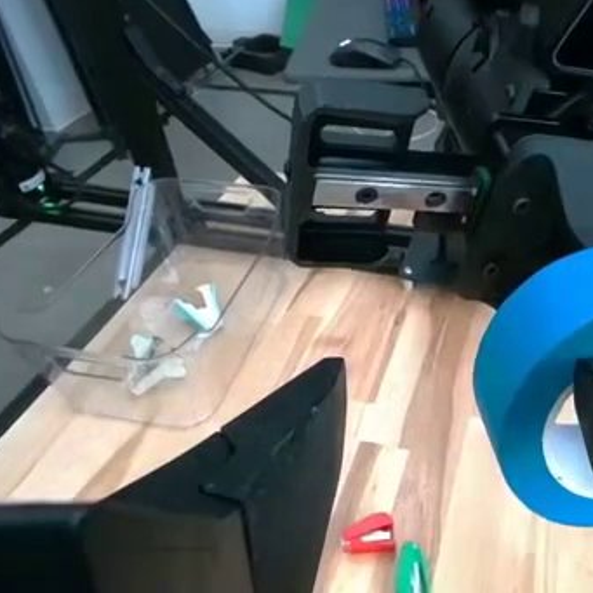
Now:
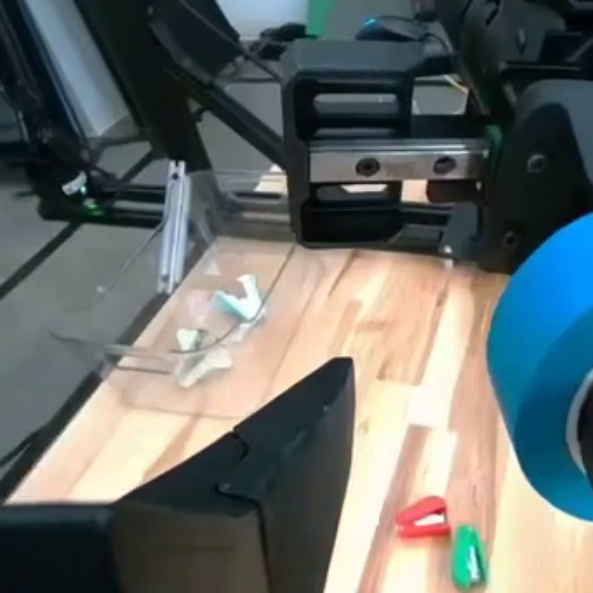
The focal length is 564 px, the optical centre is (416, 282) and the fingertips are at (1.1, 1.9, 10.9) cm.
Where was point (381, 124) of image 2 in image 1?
[378, 156]
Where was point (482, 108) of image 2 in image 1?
[463, 146]
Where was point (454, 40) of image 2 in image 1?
[437, 78]
